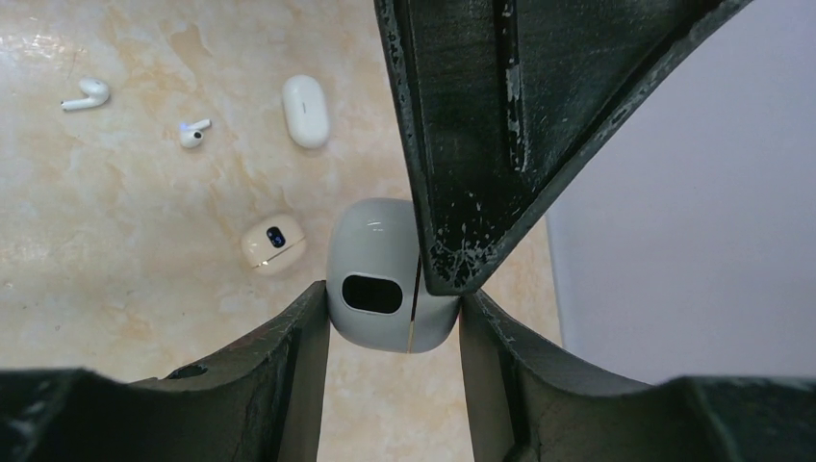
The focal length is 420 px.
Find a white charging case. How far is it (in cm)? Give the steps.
Location: (389, 317)
Edge pixels: (393, 199), (393, 350)
Size in the image = 350 − 199 = 151 px
Physical size ≈ 4.8 cm
Depth = focal length × physical size / size in the image = 420 × 4.8 / 151 = 13.4 cm
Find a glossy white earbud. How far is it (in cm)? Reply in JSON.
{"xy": [94, 89], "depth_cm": 29.7}
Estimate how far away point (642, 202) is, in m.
0.549
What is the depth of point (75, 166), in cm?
29.3
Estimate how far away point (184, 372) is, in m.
0.074
